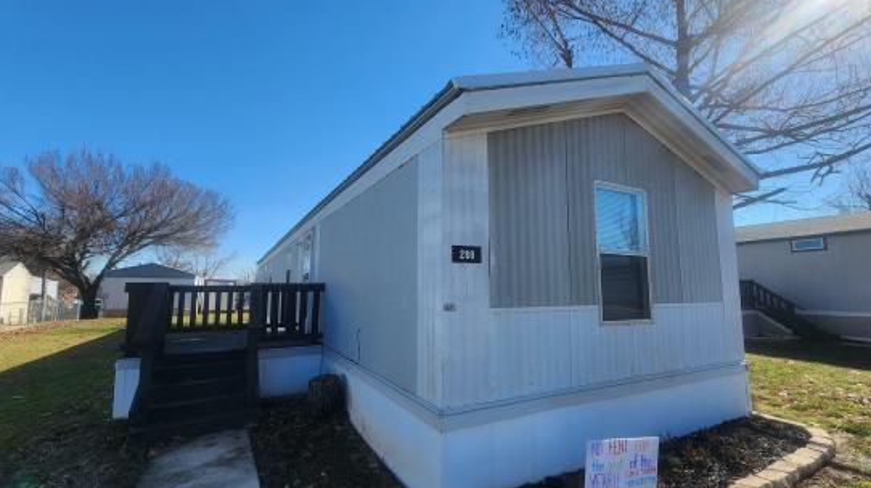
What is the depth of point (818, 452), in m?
4.195
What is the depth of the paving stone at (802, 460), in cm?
397.0
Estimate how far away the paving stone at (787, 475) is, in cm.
377.1
